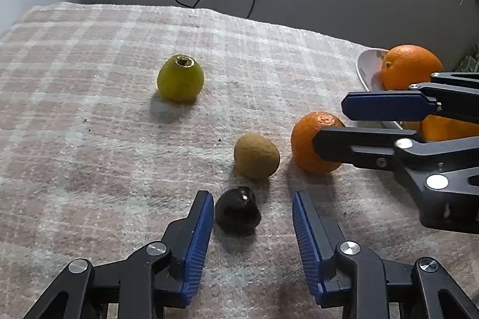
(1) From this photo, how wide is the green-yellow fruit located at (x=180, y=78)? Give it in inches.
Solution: 1.3 in
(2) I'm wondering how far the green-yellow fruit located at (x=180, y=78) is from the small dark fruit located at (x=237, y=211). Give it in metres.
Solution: 0.099 m
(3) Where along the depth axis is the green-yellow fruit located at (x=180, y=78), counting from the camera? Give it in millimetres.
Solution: 177 mm
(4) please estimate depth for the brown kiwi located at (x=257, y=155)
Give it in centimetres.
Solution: 15.0 cm
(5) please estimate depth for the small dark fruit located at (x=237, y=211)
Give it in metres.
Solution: 0.129 m
